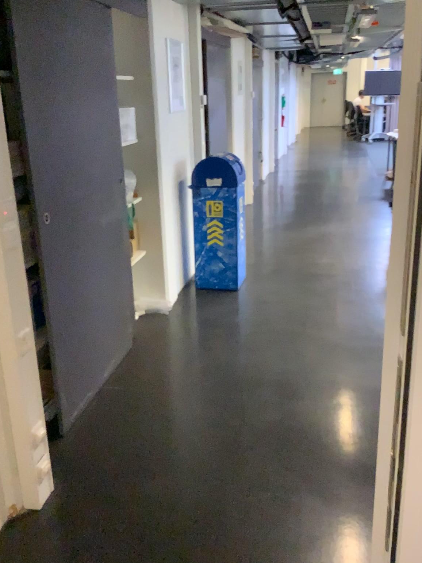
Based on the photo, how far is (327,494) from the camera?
92.7 inches

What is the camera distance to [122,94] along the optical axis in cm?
380

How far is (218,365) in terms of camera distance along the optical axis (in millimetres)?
3490

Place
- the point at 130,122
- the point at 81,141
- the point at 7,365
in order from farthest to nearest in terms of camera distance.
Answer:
the point at 130,122 > the point at 81,141 > the point at 7,365

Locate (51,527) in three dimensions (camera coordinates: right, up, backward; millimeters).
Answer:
(-600, -926, -2215)

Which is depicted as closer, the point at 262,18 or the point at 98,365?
the point at 98,365

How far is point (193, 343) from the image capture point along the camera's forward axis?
3.81 m

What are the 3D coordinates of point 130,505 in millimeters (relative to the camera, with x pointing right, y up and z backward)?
(-316, -884, -2324)

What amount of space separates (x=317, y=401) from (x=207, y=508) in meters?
0.97

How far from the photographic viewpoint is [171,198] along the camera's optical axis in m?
4.58

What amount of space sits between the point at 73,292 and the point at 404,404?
7.42 feet

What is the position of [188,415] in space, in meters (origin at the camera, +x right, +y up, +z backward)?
(-0.11, -0.67, -2.96)

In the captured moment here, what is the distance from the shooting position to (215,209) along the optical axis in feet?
15.1

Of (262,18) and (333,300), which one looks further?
(262,18)

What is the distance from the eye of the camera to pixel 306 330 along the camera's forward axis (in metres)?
3.95

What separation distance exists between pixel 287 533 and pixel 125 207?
2292 millimetres

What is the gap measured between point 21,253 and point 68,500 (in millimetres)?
1006

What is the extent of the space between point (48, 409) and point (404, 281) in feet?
7.55

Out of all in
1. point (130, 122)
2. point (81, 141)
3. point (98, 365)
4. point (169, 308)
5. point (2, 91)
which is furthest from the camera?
point (169, 308)

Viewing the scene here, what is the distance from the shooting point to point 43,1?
2.47 m

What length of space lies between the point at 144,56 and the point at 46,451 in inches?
105

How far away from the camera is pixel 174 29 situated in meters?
4.39
